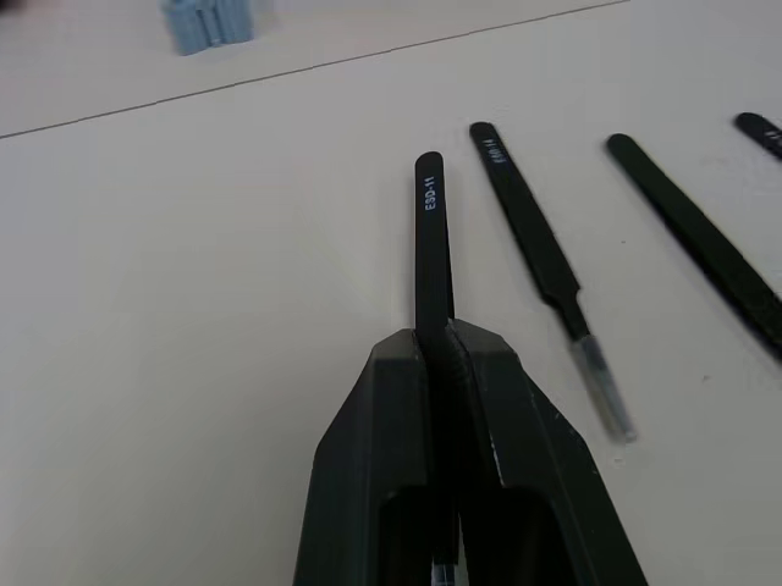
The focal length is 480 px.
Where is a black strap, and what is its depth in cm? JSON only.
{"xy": [742, 287], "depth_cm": 11.1}
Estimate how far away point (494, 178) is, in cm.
13.7
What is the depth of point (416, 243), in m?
0.120
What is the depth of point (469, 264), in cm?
12.1
